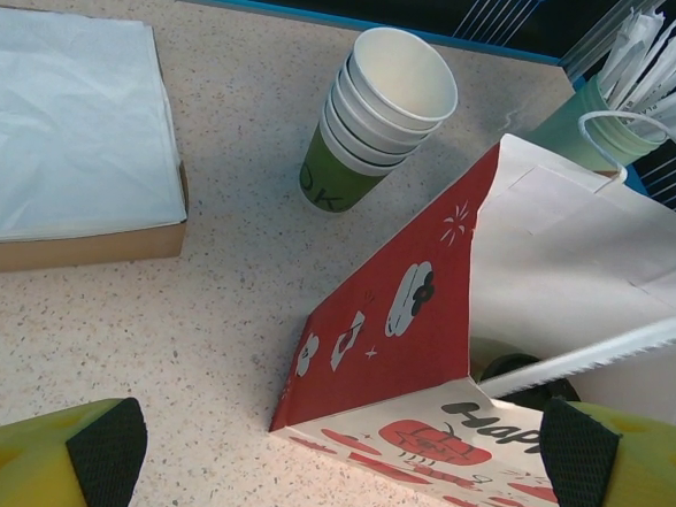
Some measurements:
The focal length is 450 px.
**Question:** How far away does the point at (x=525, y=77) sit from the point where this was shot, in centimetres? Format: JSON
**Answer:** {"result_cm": 74.2}

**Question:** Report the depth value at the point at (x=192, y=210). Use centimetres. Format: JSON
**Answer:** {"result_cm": 40.9}

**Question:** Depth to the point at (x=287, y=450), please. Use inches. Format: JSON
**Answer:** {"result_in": 13.9}

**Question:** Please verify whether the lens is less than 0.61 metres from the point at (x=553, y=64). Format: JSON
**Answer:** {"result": false}

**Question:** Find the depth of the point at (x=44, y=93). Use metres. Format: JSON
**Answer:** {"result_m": 0.338}

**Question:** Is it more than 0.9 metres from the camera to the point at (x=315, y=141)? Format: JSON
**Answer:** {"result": false}

